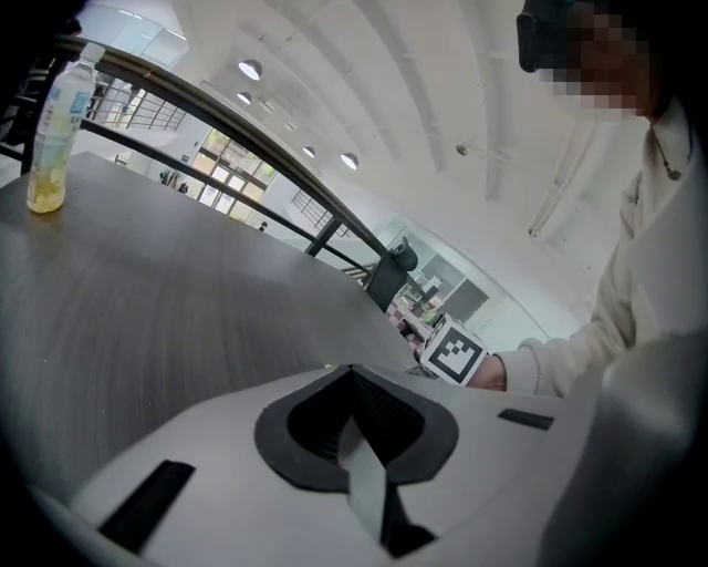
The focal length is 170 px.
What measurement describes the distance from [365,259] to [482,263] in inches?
96.36

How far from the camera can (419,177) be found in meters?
3.900

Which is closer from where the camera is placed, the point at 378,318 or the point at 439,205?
the point at 378,318

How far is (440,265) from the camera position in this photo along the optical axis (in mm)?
4827

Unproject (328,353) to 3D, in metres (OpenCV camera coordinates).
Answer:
(-0.043, 0.140, 0.303)

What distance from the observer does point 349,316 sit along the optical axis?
1.693 feet

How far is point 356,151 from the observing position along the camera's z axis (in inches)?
201.19

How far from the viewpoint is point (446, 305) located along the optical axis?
4470mm

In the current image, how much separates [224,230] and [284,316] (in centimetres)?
28.7

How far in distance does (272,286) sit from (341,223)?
0.621 metres

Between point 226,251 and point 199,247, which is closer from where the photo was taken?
point 199,247

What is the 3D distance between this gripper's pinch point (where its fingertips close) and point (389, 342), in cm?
51.6

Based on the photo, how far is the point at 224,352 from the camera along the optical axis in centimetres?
16.3

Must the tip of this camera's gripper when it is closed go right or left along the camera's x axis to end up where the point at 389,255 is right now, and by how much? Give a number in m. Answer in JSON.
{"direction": "right", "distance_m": 0.245}

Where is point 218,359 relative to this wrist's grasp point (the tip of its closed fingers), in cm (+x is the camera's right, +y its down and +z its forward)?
(-16.0, 3.7, 4.2)

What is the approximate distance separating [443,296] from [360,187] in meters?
4.341

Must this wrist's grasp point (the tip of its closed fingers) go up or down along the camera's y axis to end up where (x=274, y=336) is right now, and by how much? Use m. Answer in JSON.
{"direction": "down", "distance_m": 0.036}

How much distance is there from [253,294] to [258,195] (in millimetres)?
8524

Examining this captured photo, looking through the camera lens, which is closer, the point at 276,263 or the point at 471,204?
the point at 276,263

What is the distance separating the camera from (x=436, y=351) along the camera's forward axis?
18.2cm

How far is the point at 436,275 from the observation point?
15.892 ft

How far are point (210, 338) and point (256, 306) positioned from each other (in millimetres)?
108

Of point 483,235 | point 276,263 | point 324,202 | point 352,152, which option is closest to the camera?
point 276,263

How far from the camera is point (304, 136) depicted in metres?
5.213

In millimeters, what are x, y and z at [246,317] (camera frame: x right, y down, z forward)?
(-163, 57, 232)

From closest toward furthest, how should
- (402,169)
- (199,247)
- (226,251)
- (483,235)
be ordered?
(199,247) < (226,251) < (483,235) < (402,169)

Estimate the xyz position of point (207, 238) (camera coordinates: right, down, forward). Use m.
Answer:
(-0.312, -0.092, 0.291)
